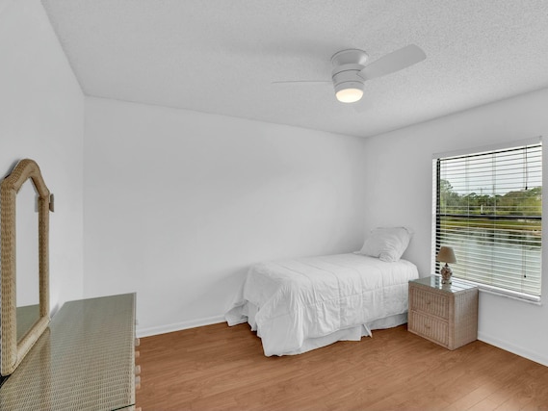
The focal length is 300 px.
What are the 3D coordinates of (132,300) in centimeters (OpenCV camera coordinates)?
(-98, 66, 213)

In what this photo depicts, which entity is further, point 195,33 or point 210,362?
point 210,362

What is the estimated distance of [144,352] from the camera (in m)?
2.85

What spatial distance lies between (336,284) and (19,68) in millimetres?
2779

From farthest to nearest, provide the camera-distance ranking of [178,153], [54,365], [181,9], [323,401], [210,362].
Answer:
[178,153] → [210,362] → [323,401] → [181,9] → [54,365]

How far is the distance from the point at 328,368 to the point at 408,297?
134 centimetres

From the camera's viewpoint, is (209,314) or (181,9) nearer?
(181,9)

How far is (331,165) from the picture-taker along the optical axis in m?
4.32

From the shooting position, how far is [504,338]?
2.83m

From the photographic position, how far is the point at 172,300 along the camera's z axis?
332 cm

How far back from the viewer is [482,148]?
300 centimetres

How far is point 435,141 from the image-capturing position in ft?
11.5

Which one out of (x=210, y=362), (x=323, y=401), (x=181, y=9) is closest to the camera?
(x=181, y=9)

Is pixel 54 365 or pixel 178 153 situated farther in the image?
pixel 178 153

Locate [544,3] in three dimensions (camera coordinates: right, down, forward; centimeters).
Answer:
(138, -103, 148)

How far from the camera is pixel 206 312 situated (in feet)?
11.4

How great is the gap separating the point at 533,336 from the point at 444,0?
9.51ft

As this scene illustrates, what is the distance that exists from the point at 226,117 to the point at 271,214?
50.8 inches

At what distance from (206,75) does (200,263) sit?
1997 mm

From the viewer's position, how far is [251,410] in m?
2.06

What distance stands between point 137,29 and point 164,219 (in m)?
1.93

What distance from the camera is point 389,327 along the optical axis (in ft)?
11.1

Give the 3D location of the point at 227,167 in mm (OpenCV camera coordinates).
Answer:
(-541, -445, 3586)
